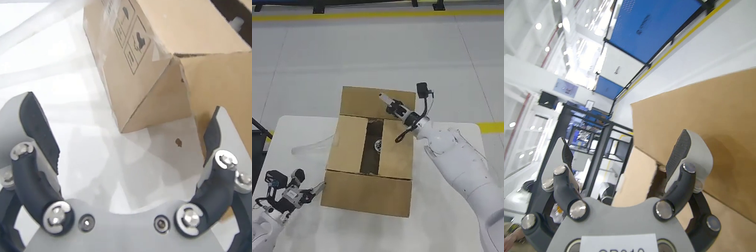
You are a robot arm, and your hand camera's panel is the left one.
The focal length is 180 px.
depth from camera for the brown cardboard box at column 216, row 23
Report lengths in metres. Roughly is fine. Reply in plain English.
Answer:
From the look of it, the brown cardboard box at column 216, row 23 is 0.18 meters from the camera.
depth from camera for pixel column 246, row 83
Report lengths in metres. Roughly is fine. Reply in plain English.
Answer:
From the look of it, pixel column 246, row 83 is 0.14 meters from the camera.
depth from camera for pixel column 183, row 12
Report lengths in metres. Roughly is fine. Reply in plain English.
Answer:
From the look of it, pixel column 183, row 12 is 0.16 meters from the camera.
